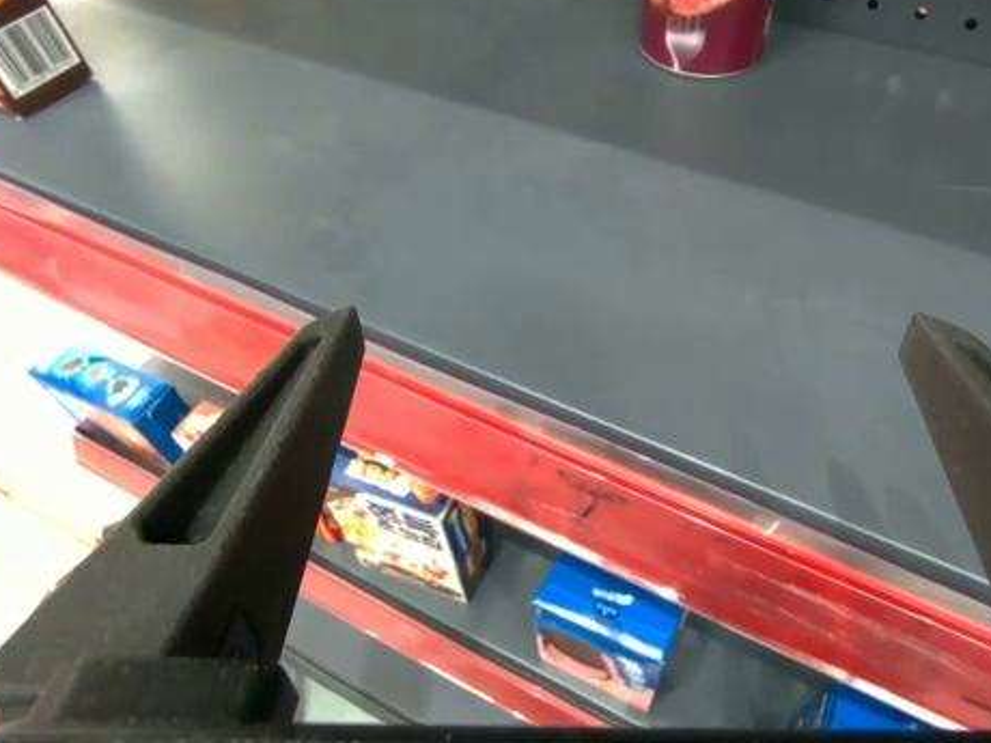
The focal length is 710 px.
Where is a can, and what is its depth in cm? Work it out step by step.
Position in the image: (709, 18)
Edges: (640, 22), (770, 22)
Size in pixels = 770 - 640 = 130 px
Actual size ≈ 6.6 cm
Depth = focal length * actual size / size in pixels = 710 * 6.6 / 130 = 36.0 cm
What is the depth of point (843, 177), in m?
0.32
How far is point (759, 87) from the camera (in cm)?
35.4
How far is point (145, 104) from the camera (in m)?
0.35
